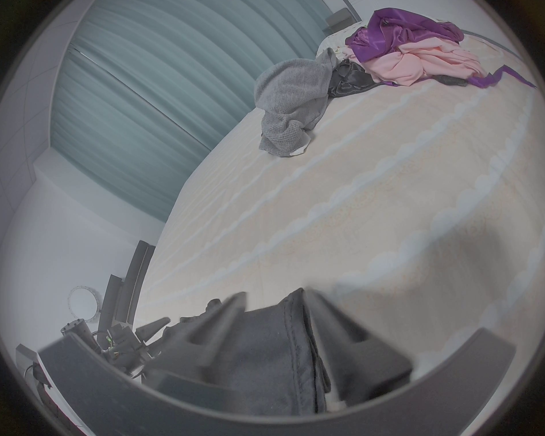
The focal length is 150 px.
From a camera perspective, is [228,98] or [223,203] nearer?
[223,203]

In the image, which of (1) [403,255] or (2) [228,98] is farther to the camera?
(2) [228,98]

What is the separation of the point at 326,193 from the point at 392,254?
0.089 metres

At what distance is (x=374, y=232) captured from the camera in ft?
0.340

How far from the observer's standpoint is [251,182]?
0.281m

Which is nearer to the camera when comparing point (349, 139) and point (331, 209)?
point (331, 209)

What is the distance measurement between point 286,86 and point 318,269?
295 millimetres

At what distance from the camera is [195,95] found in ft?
3.225

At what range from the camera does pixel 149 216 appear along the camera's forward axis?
6.638 feet

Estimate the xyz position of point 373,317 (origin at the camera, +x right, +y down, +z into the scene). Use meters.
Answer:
(0.068, 0.067, 0.077)

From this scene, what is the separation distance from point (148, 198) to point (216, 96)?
174.5cm

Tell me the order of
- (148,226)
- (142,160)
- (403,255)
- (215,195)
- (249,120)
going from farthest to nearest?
(148,226) → (142,160) → (249,120) → (215,195) → (403,255)

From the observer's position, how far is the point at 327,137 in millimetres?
201

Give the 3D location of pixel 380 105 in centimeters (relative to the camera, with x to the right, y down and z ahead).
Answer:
(15.8, -16.3, 15.4)

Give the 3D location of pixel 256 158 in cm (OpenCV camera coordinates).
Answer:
(-3.6, -13.6, 32.9)

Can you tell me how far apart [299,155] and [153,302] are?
0.642 meters

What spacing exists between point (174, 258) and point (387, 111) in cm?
60.8

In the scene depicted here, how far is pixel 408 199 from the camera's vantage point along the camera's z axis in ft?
0.307

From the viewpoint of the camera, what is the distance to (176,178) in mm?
1635

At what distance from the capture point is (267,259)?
0.165 meters

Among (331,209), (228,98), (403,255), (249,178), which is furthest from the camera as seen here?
(228,98)

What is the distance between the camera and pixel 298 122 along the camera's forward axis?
0.205 meters

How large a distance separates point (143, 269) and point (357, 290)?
8.376ft
